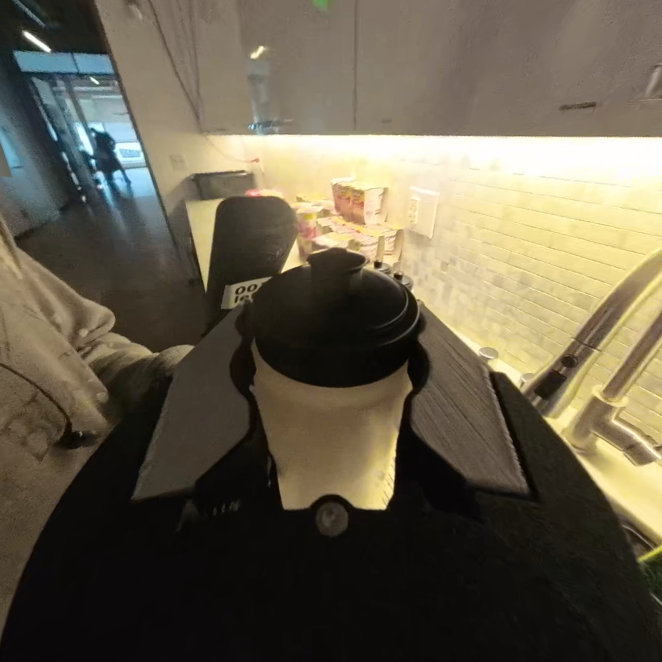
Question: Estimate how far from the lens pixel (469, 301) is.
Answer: It's about 2.5 feet away.

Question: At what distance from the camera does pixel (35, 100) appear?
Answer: The depth is 16.3 feet.

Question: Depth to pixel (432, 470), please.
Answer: It's about 0.2 feet away.

